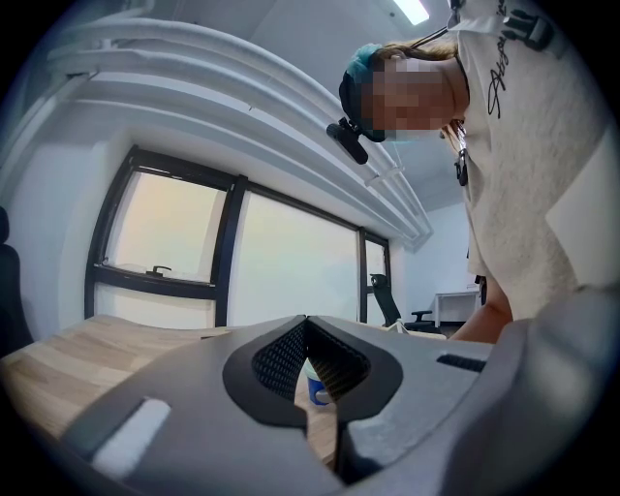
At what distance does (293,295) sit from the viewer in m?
1.287

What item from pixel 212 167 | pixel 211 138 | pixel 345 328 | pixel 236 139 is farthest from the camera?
pixel 212 167

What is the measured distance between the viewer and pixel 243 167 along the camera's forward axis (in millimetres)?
982

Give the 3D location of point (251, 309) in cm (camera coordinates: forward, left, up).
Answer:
(104.8, 43.7, -51.1)

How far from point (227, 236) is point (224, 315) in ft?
1.754

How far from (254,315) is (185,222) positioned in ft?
2.839

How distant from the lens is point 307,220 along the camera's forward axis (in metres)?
1.550

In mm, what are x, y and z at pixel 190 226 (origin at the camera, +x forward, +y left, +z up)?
(878, 832, 127)

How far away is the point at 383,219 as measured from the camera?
2008 mm

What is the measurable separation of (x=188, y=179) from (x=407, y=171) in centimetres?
370.6

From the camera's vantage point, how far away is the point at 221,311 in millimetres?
835

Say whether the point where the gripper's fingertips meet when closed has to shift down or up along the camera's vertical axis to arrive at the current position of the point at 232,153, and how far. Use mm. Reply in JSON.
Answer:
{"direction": "up", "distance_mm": 669}

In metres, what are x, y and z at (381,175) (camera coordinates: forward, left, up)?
(1.261, -0.715, 0.664)

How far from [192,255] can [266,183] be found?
82.0 centimetres

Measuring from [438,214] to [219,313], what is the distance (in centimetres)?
394.9

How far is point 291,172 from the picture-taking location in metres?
1.073

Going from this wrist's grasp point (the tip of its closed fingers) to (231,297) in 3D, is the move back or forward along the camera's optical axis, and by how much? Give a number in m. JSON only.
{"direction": "forward", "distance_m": 0.867}

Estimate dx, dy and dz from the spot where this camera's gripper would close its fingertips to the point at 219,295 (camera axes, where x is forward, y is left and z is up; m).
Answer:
(0.740, 0.585, -0.288)

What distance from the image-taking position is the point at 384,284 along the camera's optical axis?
157.0cm

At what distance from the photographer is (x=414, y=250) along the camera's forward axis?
281.3cm

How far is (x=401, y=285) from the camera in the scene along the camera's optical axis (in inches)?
85.87

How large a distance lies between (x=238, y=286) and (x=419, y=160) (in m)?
3.642

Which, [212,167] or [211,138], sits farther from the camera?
[212,167]

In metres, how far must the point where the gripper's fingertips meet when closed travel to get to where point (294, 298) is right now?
1.275

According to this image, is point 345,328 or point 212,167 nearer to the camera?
point 345,328

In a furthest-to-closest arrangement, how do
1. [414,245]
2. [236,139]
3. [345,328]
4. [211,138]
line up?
[414,245] > [236,139] > [211,138] > [345,328]

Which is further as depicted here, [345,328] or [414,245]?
[414,245]
